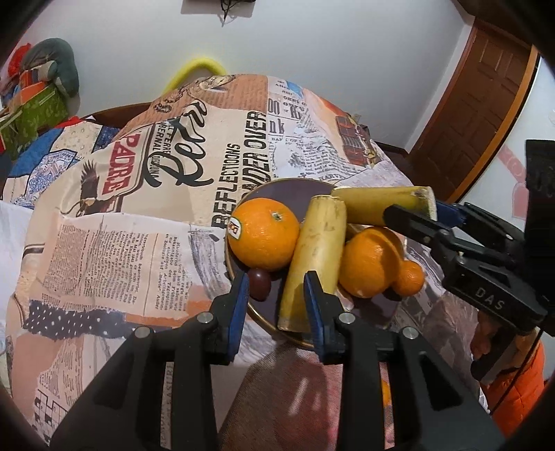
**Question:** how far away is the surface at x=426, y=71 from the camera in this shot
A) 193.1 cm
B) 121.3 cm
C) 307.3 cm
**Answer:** B) 121.3 cm

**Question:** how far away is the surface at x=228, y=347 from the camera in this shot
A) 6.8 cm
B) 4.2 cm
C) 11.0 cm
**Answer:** A) 6.8 cm

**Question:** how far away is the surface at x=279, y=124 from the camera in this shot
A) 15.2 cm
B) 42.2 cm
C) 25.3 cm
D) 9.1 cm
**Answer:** B) 42.2 cm

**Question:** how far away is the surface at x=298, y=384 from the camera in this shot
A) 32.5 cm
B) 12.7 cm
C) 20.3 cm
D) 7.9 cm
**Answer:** B) 12.7 cm

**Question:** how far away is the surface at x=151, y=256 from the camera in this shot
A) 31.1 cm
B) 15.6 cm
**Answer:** B) 15.6 cm

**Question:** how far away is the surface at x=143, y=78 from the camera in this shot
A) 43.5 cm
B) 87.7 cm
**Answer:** B) 87.7 cm

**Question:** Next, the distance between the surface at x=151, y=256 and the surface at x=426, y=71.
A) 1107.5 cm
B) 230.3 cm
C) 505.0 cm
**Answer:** B) 230.3 cm

